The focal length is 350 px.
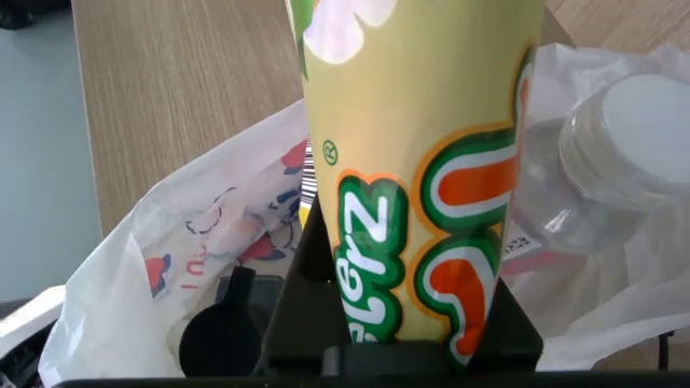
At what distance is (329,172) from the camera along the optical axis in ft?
0.206

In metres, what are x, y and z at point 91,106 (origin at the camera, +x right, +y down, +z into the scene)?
(-0.236, -0.080, 0.326)

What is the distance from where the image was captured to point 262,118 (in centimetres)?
32.2

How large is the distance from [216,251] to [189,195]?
0.063 meters

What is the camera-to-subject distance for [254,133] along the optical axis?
8.38 inches

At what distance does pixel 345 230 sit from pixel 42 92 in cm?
163.2

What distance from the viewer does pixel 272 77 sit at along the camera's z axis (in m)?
0.337

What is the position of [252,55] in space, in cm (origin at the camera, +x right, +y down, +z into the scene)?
(-9.0, -13.5, 34.6)

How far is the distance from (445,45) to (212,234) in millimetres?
245

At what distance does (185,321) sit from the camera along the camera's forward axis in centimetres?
25.3

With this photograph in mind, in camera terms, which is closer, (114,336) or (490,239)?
(490,239)

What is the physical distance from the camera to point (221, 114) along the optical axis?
32.3 cm

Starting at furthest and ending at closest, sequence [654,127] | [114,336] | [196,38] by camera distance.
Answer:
[196,38], [114,336], [654,127]

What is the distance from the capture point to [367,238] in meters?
0.062

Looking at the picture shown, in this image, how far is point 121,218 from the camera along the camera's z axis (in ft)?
0.960

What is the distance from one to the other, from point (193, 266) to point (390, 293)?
0.225 m

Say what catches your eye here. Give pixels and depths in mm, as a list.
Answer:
- shopping bag (184, 237): 241 mm
- white cap (636, 140): 100 mm
- packet (415, 205): 57 mm

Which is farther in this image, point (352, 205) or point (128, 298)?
point (128, 298)
